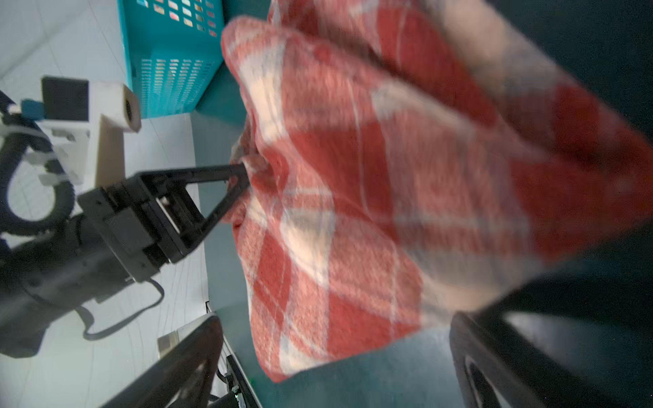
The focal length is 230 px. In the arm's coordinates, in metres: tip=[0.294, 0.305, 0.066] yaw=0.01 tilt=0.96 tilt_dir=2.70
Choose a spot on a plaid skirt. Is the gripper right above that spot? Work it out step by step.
Plaid skirt: at (353, 211)
Where the gripper would land: (378, 304)
Gap right in the image: about -0.017 m
Gap up in the image: about 0.041 m
Image right, in the arm's axes = (cos(yaw), sin(yaw)) = (cos(0.01), sin(0.01)) = (1.000, 0.010)
Image up, in the arm's axes = (-sin(yaw), cos(yaw)) = (-0.010, 1.000)
Move = gap right * image right + gap up * image up = -0.017 * (1.000, 0.010) + 0.041 * (-0.010, 1.000) = (-0.017, 0.041) m
New position = tip + move = (0.294, 0.305) + (-0.017, 0.041) = (0.277, 0.346) m
Length of the move = sqrt((-0.017)^2 + 0.041^2) = 0.044 m
Lined up (within 0.02 m)? 0.044 >= 0.02, so no
